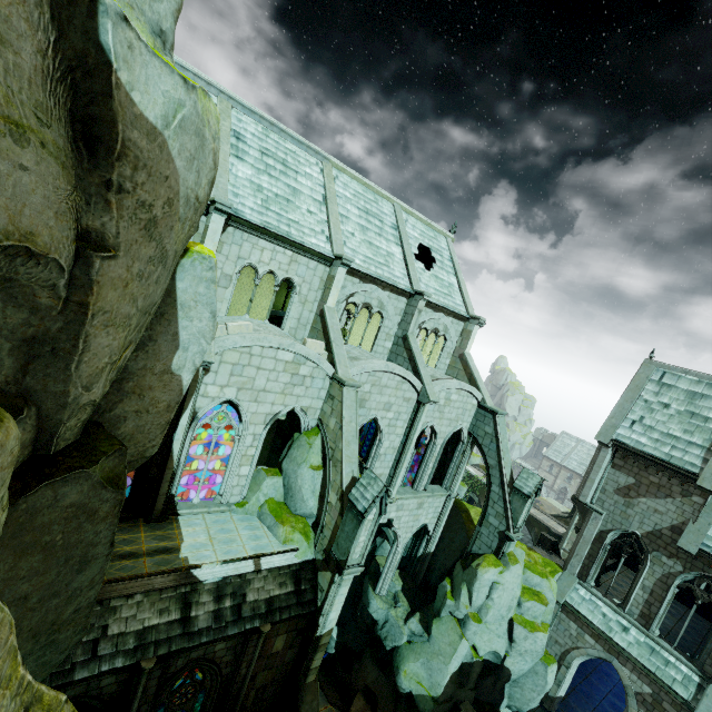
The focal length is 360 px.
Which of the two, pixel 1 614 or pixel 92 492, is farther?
pixel 92 492

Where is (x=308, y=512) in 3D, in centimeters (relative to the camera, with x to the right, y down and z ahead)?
(-198, 655, 1491)

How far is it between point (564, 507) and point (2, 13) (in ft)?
293

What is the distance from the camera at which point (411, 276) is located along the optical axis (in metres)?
21.5

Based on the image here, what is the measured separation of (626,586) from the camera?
2447cm

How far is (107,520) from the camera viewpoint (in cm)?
627

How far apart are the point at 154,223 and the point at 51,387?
2.95 metres

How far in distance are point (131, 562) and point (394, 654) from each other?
57.5 ft

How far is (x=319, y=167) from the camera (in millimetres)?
20266

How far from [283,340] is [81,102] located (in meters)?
9.71

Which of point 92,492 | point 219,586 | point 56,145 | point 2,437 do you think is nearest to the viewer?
point 2,437

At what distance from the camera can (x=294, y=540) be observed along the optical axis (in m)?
14.1

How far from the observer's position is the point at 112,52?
4398 millimetres

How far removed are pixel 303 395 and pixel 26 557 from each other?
10443mm

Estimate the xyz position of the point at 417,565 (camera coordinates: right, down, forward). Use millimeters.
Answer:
(4209, 14294, 24266)

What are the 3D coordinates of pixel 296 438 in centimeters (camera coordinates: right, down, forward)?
(-265, 369, 1584)

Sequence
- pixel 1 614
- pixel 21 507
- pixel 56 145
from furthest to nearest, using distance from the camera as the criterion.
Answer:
pixel 21 507 > pixel 56 145 > pixel 1 614

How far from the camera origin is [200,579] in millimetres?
11602

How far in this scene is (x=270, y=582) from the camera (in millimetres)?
12961

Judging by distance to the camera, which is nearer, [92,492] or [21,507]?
[21,507]

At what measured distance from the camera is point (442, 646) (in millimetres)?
19281

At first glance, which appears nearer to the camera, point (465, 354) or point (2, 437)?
point (2, 437)

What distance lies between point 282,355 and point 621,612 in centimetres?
2328
